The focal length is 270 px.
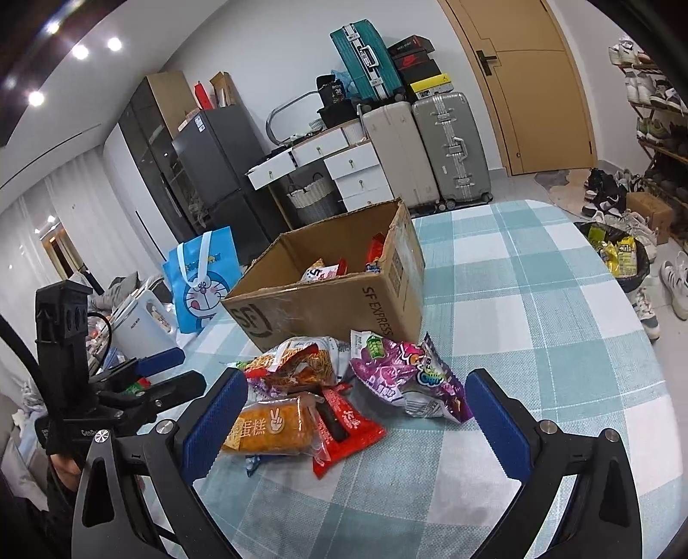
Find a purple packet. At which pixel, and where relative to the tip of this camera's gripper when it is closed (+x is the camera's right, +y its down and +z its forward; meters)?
(412,379), offset (0.038, 0.020, 0.047)

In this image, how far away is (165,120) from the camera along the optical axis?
1.552 metres

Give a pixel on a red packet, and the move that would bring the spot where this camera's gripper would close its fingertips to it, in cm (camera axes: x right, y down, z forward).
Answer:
(348, 434), offset (-0.7, 7.0, 5.7)

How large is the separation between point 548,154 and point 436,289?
228.7cm

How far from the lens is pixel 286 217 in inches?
85.52

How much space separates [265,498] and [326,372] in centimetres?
13.6

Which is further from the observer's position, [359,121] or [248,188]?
[248,188]

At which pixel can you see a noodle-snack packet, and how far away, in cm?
(297, 361), 19.1 cm

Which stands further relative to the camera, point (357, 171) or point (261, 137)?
point (261, 137)

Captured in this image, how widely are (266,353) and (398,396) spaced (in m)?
0.122

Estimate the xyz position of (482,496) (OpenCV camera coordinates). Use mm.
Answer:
(83, 132, 123)

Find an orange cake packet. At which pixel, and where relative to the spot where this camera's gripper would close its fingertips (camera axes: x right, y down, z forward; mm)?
[270, 425], offset (-66, 59, 46)

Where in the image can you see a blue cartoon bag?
[201, 280]

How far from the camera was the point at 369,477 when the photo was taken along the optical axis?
0.551 feet

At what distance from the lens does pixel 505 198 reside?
4.880ft

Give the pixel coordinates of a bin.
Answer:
[623, 257]

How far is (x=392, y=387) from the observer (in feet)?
0.533

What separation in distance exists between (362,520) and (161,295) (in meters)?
1.979

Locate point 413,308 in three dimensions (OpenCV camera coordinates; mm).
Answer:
(53, 10, 247)

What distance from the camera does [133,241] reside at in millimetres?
2530

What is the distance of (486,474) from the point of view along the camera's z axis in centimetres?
13.5

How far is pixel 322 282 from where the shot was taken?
8.18 inches

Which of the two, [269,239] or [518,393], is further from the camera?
[269,239]
